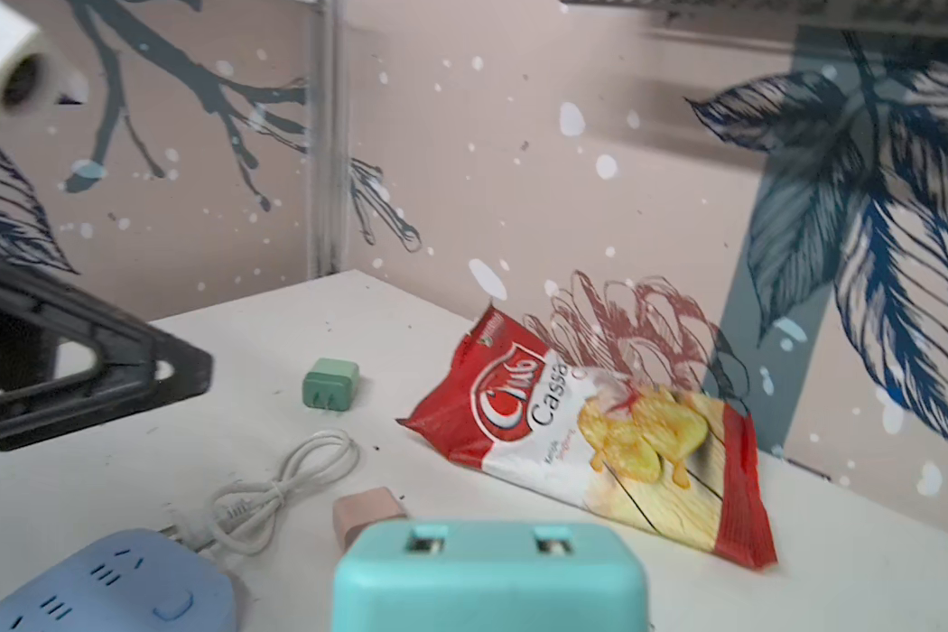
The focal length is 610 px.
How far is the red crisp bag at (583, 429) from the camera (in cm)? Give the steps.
Real span ≈ 26.3 cm
Edge pixels: (448, 374), (761, 502)
Span in the image = √((761 − 448)² + (502 − 374)²) = 338 px
Depth = focal length × real span ÷ span in the image = 610 × 26.3 ÷ 338 = 47.5 cm
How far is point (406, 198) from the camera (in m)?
0.802
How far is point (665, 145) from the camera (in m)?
0.594
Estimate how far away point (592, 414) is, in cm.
49.3
